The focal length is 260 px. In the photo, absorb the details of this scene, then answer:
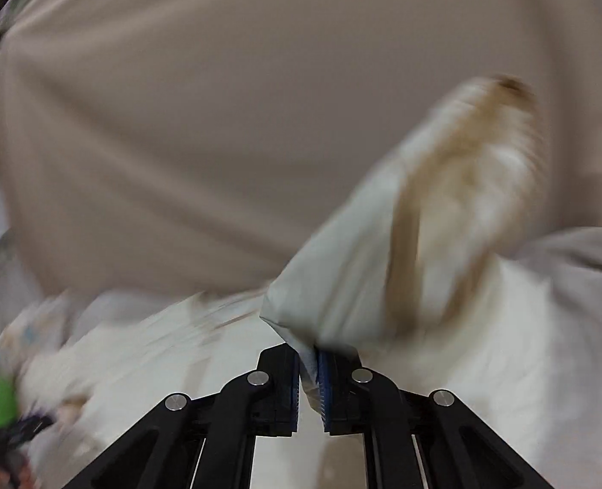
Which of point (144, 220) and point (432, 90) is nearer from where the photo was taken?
point (432, 90)

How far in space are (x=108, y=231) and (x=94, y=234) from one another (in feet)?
0.215

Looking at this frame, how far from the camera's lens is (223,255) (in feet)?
1.327

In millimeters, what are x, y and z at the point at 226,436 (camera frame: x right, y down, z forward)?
(-18, 45, 49)

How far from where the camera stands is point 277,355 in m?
0.088

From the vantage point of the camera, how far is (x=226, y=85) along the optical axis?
248 millimetres

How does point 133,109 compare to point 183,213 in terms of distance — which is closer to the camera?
point 133,109

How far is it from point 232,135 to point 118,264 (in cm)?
42.0

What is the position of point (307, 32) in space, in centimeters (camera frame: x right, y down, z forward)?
(0.6, -21.9, 20.8)

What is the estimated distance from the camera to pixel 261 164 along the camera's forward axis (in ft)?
0.992

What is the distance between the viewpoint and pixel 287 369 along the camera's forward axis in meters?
0.081

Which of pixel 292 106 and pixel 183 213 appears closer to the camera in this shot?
pixel 292 106

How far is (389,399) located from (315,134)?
0.268 m

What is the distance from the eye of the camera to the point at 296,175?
0.305 meters

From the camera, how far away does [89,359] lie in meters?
0.412

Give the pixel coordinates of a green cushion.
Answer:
(4, 398)

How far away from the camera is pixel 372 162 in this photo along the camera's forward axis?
0.933 feet

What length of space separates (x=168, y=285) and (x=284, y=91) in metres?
0.424
